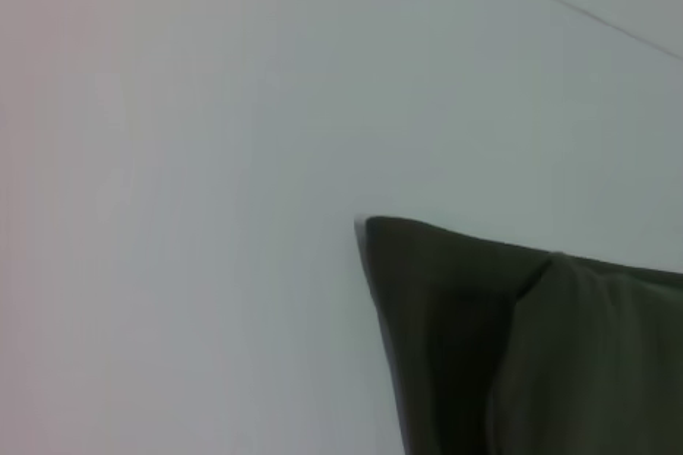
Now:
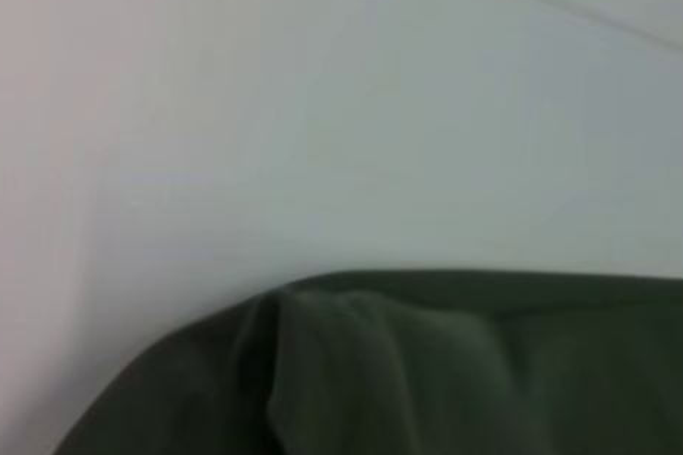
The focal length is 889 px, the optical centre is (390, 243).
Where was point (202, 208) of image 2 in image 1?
[301, 192]
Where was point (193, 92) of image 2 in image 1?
[296, 79]
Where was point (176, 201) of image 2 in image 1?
[275, 181]
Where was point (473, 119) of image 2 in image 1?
[574, 141]
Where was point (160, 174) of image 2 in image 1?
[259, 153]
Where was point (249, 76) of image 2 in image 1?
[351, 71]
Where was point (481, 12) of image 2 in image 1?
[580, 41]
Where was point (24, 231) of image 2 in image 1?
[119, 190]
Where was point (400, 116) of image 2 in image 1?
[501, 128]
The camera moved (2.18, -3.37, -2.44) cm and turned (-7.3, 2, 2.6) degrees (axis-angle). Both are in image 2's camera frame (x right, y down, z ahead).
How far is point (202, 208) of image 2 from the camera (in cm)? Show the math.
In image 1: (301, 192)
Lens distortion: small
Without the rotation = (301, 192) rotated by (7.3, -2, -2.6) degrees = (263, 81)
Shift in y = 81 - 208 = -127 px
Pixels from centre = 81 - 243 = -162 px
Depth = (focal length * move down - pixels from centre * move ahead) / shift = (889 * (-3.37) - (-162) * (-2.44)) / (-127) = (-2995.93 - 395.28) / (-127) = -3391.21 / (-127) = 26.7 cm
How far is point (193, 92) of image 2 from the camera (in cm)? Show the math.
In image 1: (296, 79)
Lens distortion: small
Without the rotation = (296, 79) rotated by (7.3, -2, -2.6) degrees = (251, -37)
Shift in y = -37 - 92 = -129 px
Pixels from centre = -37 - 243 = -280 px
Depth = (focal length * move down - pixels from centre * move ahead) / shift = (889 * (-3.37) - (-280) * (-2.44)) / (-129) = (-2995.93 - 683.2) / (-129) = -3679.13 / (-129) = 28.5 cm
